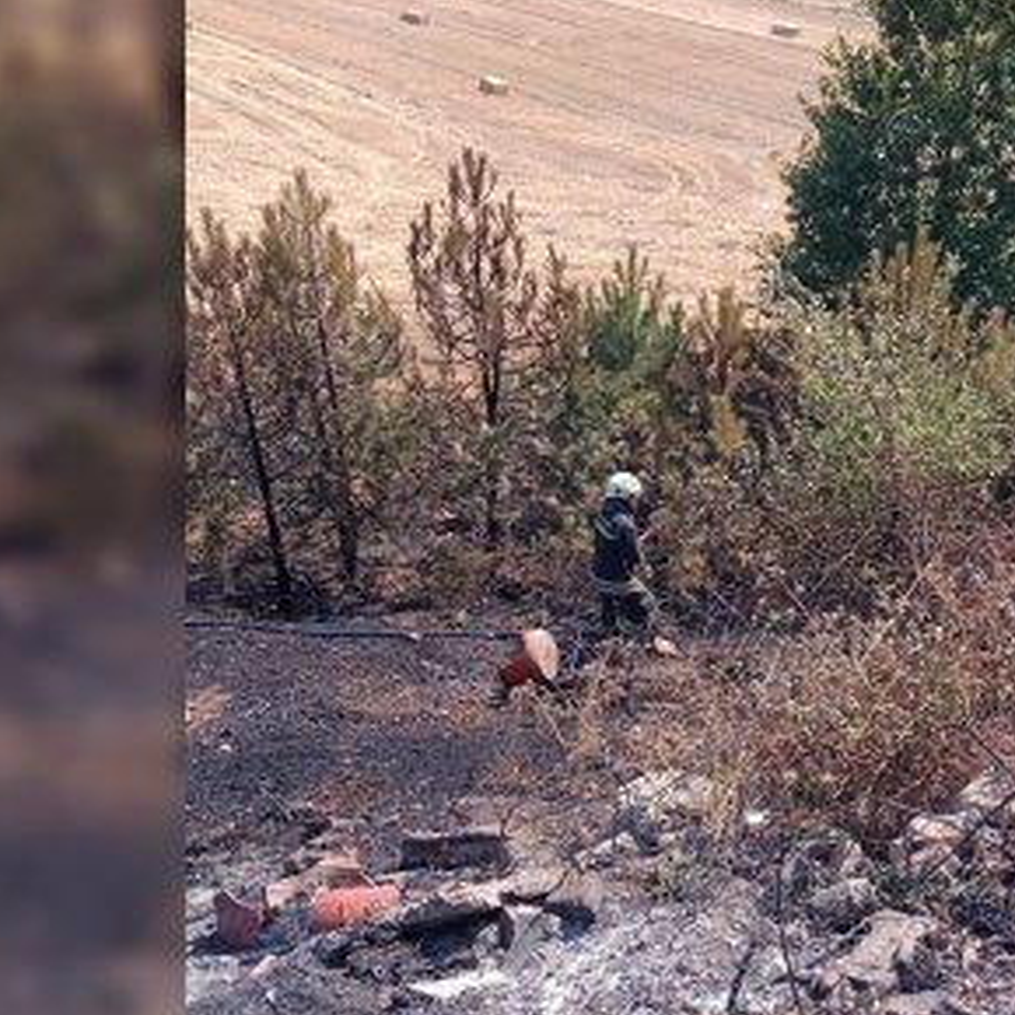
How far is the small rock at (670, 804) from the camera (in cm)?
425.0
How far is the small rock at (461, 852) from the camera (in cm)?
423.8
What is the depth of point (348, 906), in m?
3.811
